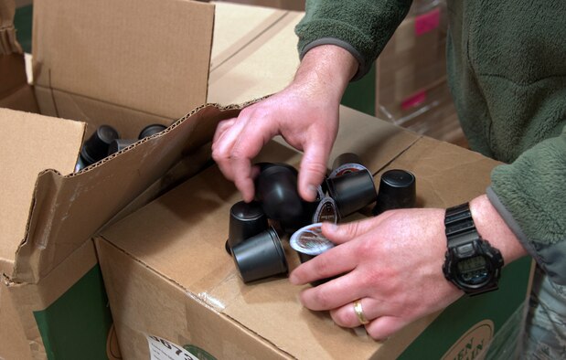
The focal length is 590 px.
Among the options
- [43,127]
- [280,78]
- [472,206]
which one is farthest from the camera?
[280,78]

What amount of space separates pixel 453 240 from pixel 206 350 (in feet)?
0.97

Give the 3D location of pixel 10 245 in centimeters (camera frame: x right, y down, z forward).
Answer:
(-31, 7, 67)

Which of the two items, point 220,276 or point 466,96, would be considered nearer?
point 220,276

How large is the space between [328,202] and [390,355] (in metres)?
0.19

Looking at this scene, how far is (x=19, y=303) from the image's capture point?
66 cm

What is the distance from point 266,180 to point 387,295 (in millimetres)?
200

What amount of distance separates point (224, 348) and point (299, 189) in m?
0.19

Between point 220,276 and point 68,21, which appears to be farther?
point 68,21

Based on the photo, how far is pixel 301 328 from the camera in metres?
0.59

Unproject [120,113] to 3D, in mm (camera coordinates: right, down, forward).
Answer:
(-260, -106, 938)

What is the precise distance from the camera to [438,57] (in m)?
1.87

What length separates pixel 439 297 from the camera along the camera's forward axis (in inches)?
22.6

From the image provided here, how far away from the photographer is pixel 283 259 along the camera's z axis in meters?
0.63

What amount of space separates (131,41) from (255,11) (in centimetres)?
47

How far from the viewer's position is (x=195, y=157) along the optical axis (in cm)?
82

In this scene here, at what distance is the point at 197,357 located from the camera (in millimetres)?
677

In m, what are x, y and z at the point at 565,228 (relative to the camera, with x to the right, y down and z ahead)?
(0.25, 0.04, 0.53)

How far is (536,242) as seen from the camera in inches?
21.3

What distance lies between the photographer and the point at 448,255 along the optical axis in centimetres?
56

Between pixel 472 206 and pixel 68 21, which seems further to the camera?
pixel 68 21

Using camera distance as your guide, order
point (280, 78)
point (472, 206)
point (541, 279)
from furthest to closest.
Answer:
point (280, 78) > point (541, 279) > point (472, 206)

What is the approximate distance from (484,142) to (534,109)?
168mm
